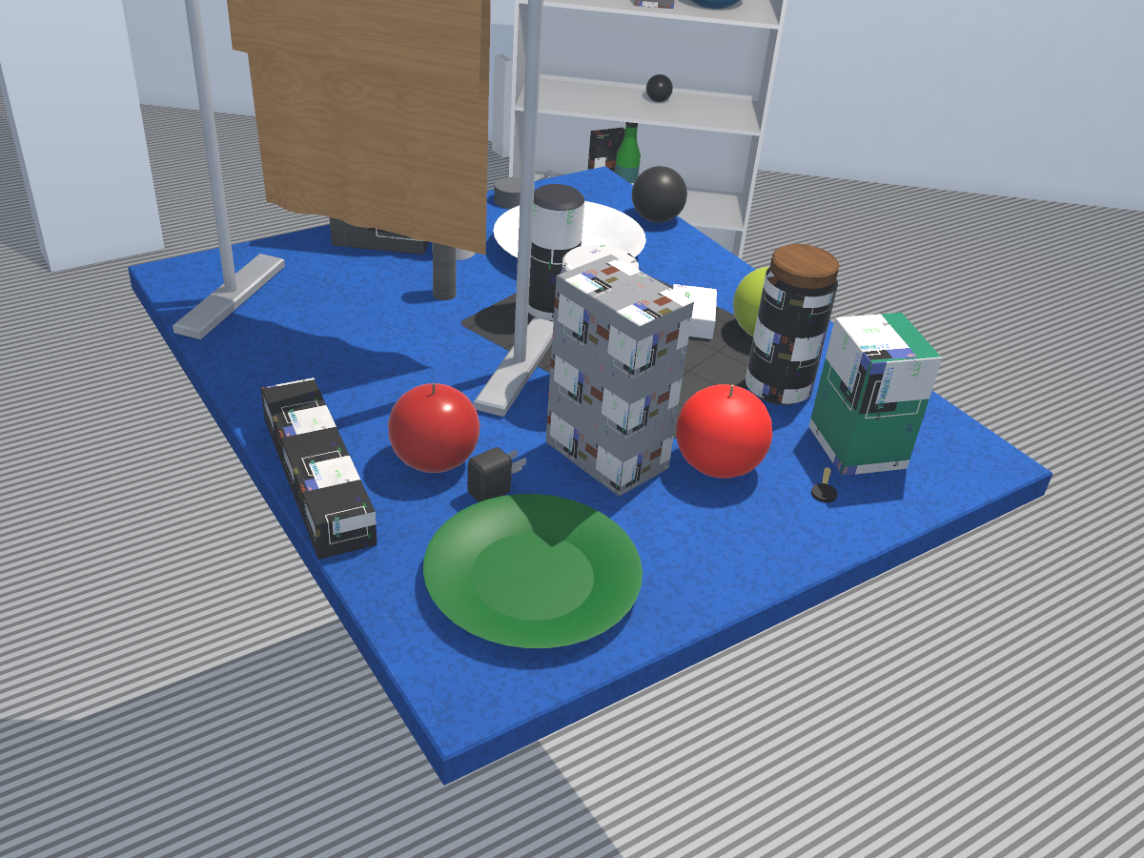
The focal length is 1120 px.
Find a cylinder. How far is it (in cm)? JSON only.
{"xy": [443, 272], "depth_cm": 115.9}
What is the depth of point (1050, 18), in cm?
338.0
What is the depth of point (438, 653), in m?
0.794
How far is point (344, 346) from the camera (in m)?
1.097
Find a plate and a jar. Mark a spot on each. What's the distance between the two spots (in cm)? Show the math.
Plate: pixel (532, 571), depth: about 86.0 cm
Jar: pixel (792, 323), depth: about 100.6 cm
Offset across the image: about 30.7 cm
Depth offset = 100.6 - 86.0 = 14.6 cm
Straight-line distance = sqrt(offset across the image^2 + depth offset^2) = sqrt(30.7^2 + 14.6^2) = 34.0 cm
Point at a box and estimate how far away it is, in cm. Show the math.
Pixel: (318, 469)
Edge pixels: (287, 478), (348, 455)
Apparent span = sqrt((348 - 287)^2 + (478 - 455)^2) = 65 px
Physical span: about 5.2 cm
Depth = focal length * physical span / apparent span = 1120 * 5.2 / 65 = 89.6 cm
